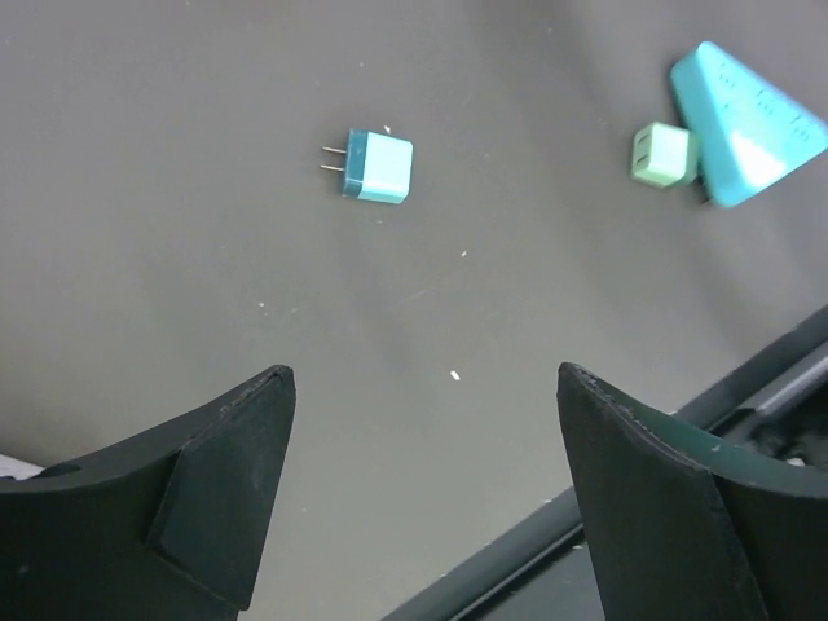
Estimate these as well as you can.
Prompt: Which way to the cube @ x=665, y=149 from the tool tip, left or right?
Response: right

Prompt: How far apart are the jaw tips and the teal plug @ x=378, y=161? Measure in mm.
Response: 227 mm

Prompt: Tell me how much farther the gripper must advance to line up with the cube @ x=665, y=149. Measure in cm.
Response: 27.6 cm

